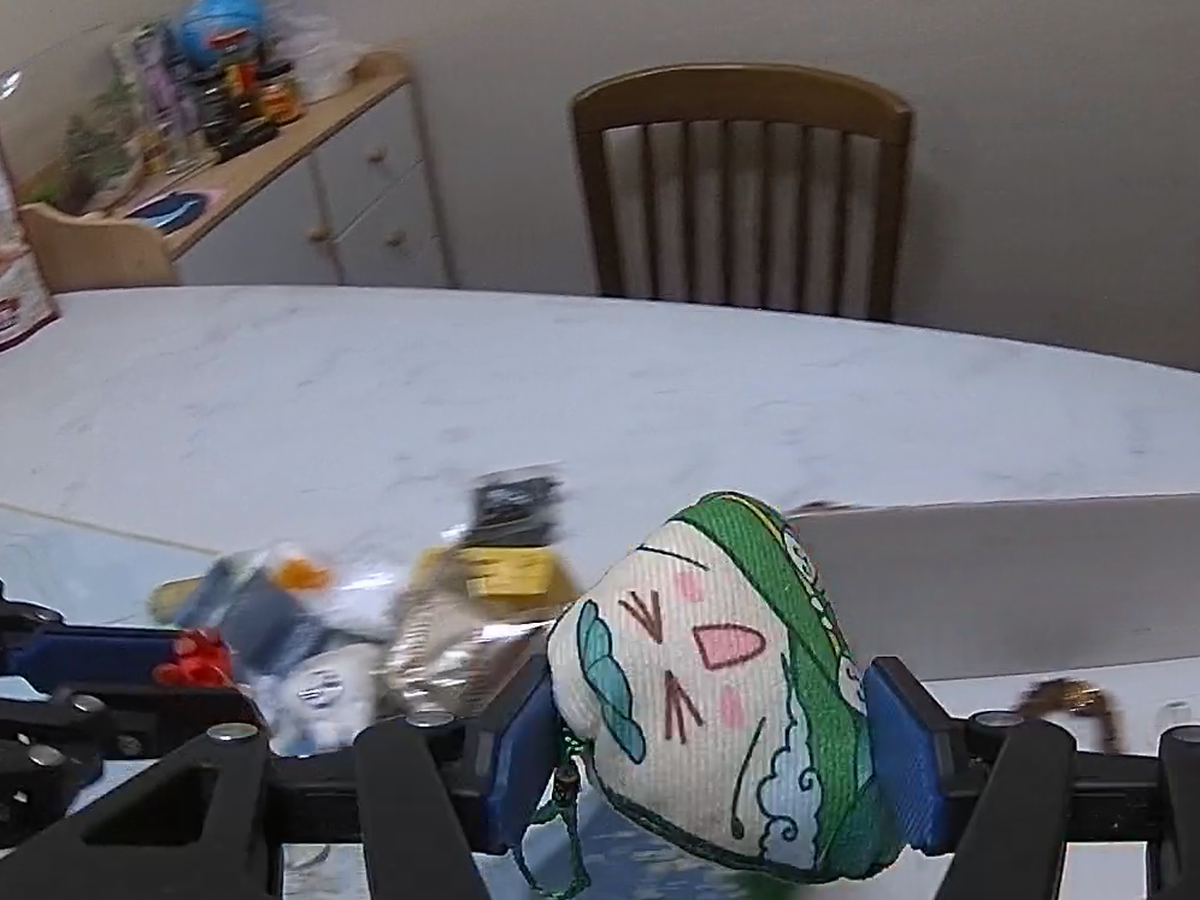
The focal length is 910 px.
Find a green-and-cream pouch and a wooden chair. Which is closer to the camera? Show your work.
Green-and-cream pouch: at (724, 694), depth ≈ 12.3 cm
Wooden chair: at (742, 188), depth ≈ 120.9 cm
Depths: 12.3 < 120.9
Closer: green-and-cream pouch
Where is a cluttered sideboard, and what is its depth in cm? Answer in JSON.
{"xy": [290, 164], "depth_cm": 97.3}
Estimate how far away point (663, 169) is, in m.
1.20
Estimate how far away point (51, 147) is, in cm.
82.8
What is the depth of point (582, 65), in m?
1.20
